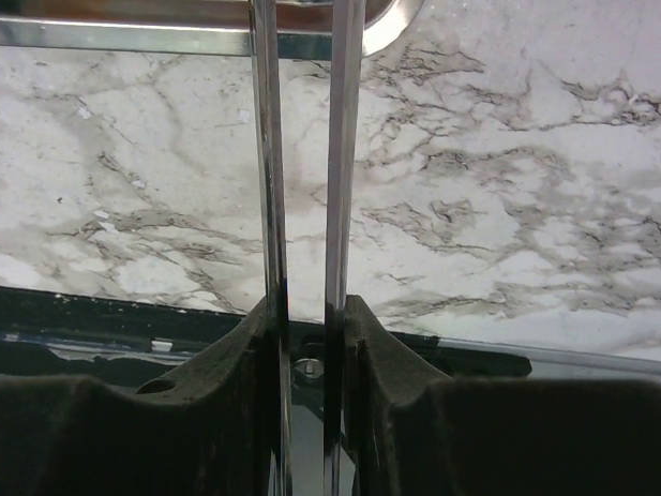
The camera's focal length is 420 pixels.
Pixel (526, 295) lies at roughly 30.6 cm from the camera.
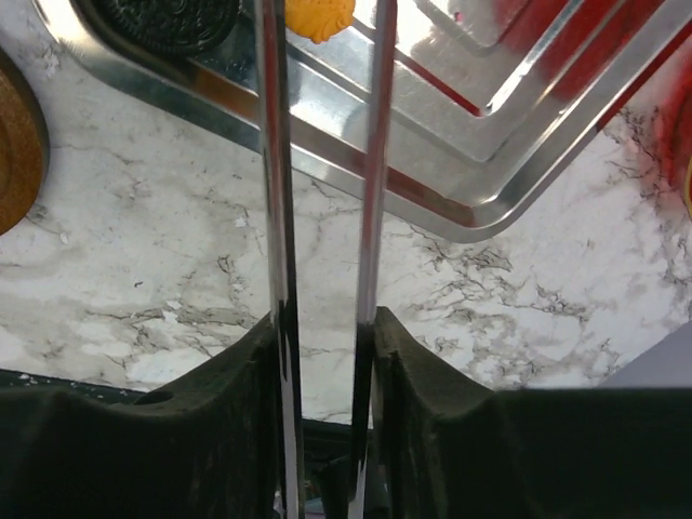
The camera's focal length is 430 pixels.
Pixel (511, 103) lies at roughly 22.2 cm from the camera.
